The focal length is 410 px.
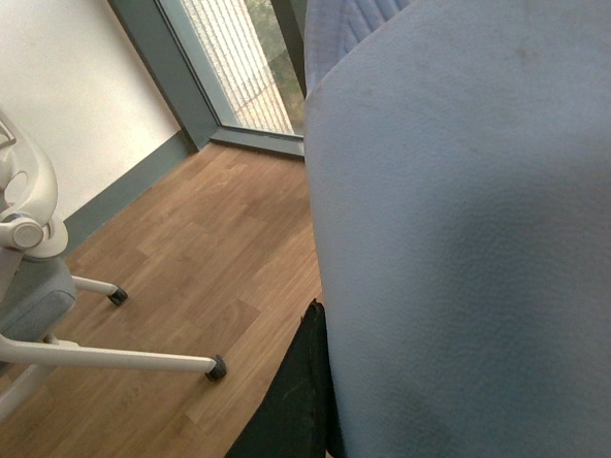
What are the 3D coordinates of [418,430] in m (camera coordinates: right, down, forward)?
(0.018, 0.032, 0.066)

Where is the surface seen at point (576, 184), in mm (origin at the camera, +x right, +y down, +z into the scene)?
(40, -7, 61)

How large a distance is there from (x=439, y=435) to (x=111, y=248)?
53.55 inches

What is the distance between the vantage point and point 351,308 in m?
0.074

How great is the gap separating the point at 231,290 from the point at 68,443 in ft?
1.442

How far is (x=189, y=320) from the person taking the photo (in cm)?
92.7

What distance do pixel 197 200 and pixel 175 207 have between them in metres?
0.079

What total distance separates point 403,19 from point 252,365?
769 mm

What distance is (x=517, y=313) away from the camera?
63 millimetres

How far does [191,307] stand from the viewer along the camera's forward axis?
955 millimetres

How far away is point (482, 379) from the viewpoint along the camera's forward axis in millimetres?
64

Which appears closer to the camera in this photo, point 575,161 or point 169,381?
point 575,161

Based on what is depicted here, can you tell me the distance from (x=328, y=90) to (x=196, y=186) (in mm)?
1361

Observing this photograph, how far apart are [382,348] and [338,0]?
2.80 inches

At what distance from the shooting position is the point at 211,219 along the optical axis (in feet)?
3.949

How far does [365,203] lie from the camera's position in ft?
0.234

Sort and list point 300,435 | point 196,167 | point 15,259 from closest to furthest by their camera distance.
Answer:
point 300,435 → point 15,259 → point 196,167

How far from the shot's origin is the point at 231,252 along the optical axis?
1.058 metres

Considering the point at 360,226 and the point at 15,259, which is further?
the point at 15,259

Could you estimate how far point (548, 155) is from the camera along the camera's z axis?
62 mm

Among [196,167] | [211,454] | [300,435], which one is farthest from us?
[196,167]

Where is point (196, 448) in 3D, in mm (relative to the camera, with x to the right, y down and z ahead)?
(-187, 377, 699)

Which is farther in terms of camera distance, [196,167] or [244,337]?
[196,167]
